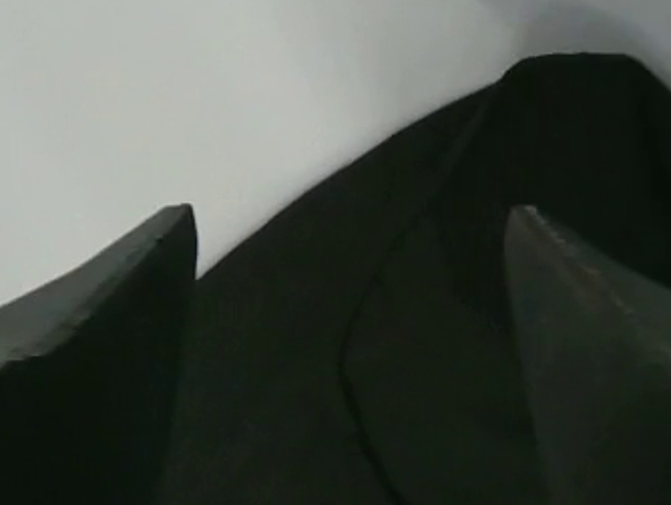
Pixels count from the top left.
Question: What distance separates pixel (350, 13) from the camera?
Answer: The depth is 27.7 cm.

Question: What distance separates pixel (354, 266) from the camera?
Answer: The depth is 30.2 cm.

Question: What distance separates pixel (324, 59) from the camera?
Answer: The depth is 28.9 cm.

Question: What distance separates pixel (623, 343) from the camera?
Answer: The depth is 9.3 cm.

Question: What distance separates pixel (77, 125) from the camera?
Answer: The depth is 38.7 cm.

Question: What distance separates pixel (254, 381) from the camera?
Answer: The depth is 34.2 cm.

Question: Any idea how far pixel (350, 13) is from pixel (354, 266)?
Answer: Straight line: 9.2 cm.

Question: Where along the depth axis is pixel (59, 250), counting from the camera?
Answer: Its depth is about 42.2 cm.

